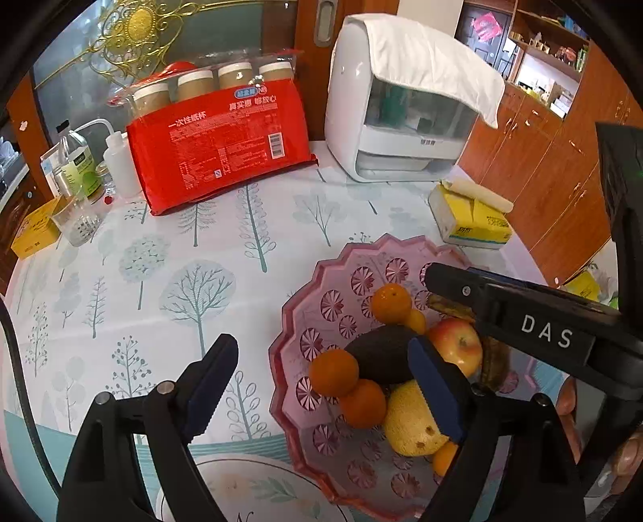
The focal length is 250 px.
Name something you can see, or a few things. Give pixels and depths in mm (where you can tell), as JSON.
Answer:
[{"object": "dark avocado", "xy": [382, 353], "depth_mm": 197}, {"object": "red apple", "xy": [456, 343], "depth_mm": 200}, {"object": "glass", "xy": [80, 217]}, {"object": "pink scalloped fruit bowl", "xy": [305, 297], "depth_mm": 206}, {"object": "yellow lemon", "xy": [409, 421], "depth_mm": 158}, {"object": "white plate", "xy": [240, 494]}]

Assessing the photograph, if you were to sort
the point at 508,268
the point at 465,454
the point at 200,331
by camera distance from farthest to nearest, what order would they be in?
1. the point at 508,268
2. the point at 200,331
3. the point at 465,454

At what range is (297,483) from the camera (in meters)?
0.168

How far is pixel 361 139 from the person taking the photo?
1.067 ft

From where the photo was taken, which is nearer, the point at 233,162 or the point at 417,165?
the point at 233,162

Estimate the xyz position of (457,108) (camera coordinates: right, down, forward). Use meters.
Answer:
(0.237, -0.285, 0.308)

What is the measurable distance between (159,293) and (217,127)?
0.780 feet

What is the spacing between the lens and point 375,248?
9.70 inches

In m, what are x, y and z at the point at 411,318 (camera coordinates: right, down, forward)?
(0.091, 0.045, 0.232)

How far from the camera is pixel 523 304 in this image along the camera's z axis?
2.34 inches

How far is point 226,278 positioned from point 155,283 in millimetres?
99

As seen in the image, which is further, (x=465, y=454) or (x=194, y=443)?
(x=194, y=443)

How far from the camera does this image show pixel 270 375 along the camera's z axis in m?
0.227

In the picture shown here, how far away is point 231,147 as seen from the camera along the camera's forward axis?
1.022ft

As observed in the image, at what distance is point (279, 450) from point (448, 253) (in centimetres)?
27.2

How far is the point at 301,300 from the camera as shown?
0.665 ft

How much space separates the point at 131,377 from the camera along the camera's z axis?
0.647 ft

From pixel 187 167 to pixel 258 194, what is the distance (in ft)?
0.404
